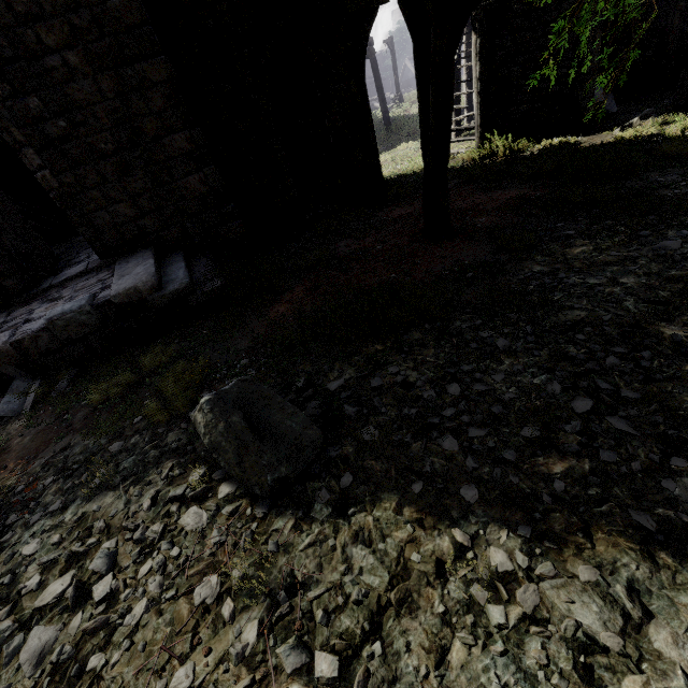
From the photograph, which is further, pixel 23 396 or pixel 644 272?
pixel 23 396

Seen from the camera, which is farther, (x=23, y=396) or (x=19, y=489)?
(x=23, y=396)

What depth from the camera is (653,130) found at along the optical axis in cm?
838

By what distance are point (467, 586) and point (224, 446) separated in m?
2.00

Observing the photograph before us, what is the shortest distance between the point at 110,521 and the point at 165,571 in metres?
1.00

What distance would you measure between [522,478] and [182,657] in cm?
263

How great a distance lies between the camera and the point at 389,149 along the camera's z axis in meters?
18.8

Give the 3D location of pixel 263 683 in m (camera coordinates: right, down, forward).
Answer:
(-0.47, 1.99, 2.01)

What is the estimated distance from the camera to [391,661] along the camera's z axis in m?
1.95

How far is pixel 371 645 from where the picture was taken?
2031mm

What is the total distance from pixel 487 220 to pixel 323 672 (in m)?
7.34

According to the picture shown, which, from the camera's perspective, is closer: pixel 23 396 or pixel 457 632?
pixel 457 632

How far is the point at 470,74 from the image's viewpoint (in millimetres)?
16531

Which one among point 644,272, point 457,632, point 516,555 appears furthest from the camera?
point 644,272

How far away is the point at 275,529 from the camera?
9.11 feet

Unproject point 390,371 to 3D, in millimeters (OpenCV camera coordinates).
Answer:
(540, 316, 3971)

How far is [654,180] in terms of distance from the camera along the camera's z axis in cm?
652

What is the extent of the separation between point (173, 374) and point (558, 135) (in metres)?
12.6

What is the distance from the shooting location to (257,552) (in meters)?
2.66

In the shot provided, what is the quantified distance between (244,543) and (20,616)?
190 cm

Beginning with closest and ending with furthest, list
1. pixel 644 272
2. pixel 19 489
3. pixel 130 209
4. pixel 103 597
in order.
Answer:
pixel 103 597 → pixel 19 489 → pixel 644 272 → pixel 130 209

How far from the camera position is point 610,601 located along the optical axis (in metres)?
1.93

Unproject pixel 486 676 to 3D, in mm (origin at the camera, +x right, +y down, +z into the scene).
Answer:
(749, 1750, 1810)
